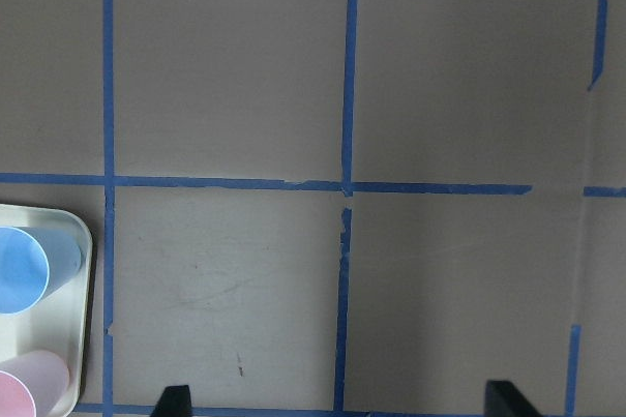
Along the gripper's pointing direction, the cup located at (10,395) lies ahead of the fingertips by 11 inches.
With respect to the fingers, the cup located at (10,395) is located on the left.
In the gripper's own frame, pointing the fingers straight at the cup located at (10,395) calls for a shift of 12 inches left and 6 inches down.
